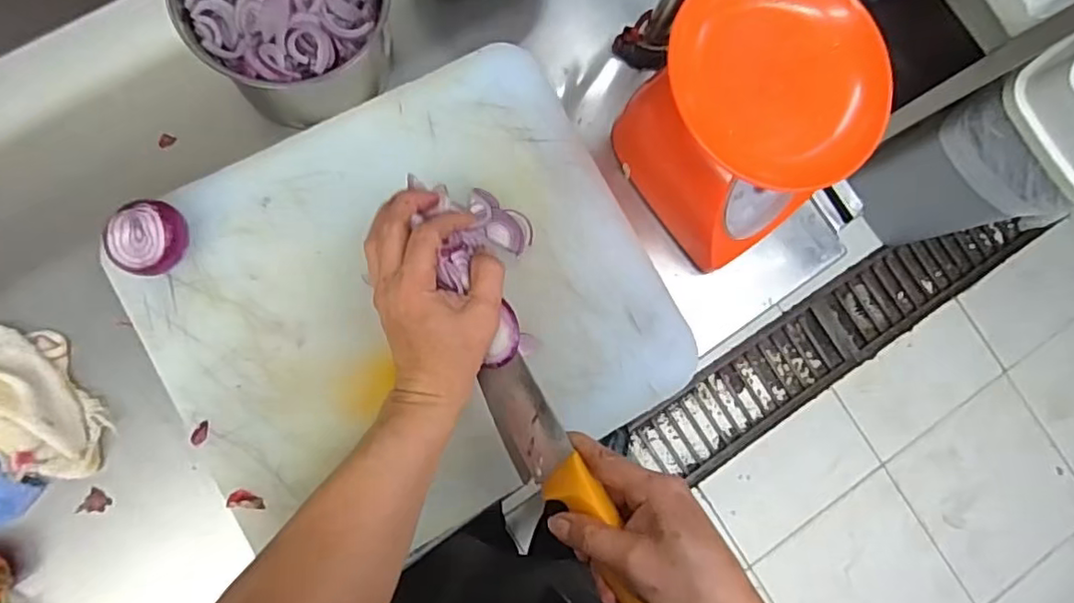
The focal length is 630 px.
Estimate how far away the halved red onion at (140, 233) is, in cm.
47.7
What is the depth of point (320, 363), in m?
0.51
